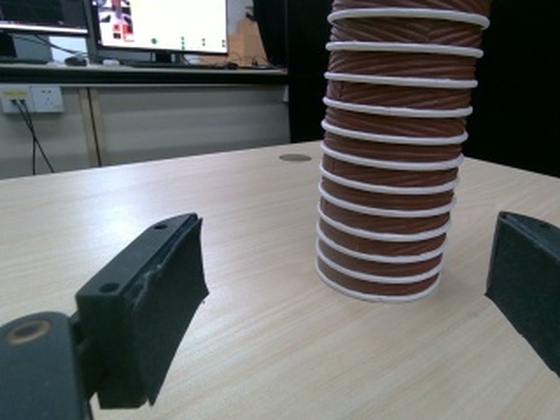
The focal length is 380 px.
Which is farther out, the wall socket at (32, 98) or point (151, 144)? point (151, 144)
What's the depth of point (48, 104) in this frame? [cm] 133.0
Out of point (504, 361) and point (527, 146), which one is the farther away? point (527, 146)
